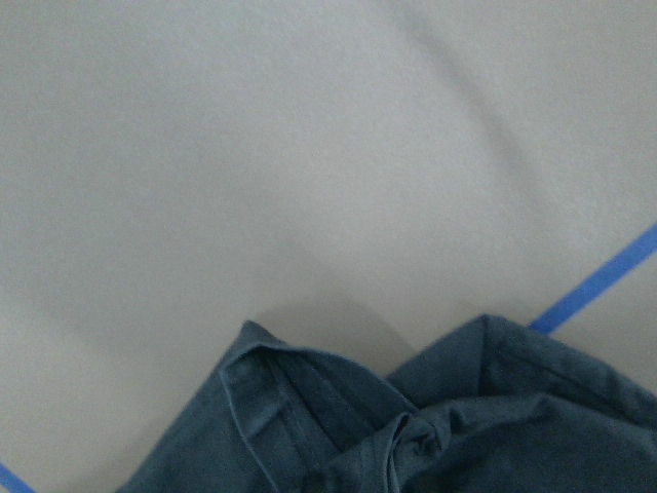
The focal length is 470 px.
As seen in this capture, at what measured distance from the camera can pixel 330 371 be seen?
20.8cm

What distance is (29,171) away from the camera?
198mm

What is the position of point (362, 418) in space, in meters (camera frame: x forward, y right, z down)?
(0.212, 0.015, 0.078)

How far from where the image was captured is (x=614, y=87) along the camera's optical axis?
184mm

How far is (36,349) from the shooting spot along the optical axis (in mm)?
217

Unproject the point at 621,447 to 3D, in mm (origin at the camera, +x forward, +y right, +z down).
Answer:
(197, 122, 85)

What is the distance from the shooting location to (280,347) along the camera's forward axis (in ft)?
0.67

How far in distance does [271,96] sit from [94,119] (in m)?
0.07

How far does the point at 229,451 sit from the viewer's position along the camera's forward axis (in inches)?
8.56

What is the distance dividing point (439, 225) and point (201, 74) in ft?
0.37

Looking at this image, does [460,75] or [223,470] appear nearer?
[460,75]

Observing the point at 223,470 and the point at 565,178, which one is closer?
the point at 565,178

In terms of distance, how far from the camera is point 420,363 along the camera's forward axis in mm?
209

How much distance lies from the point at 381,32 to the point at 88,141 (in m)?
0.12

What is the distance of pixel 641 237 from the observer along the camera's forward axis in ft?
0.64

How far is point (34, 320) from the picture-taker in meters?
0.21

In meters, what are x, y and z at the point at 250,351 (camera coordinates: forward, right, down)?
(0.207, -0.034, 0.047)

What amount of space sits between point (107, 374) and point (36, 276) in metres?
0.05

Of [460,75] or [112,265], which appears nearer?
[460,75]

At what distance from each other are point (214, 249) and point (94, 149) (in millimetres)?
63

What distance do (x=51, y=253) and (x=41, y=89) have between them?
0.07m
